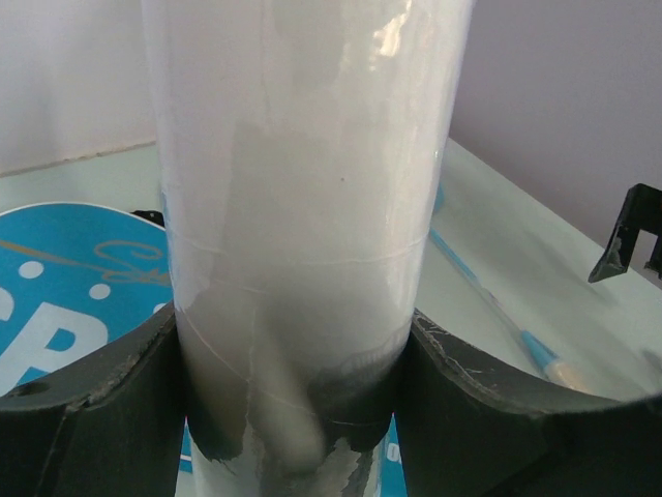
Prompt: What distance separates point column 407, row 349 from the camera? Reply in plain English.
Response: Looks like 0.115 m.

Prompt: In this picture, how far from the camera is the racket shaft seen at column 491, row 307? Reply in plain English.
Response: It's about 0.558 m away.

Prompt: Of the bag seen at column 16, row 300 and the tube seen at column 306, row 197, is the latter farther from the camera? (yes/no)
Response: No

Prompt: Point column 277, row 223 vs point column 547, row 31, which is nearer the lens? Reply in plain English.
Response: Point column 277, row 223 sits closer.

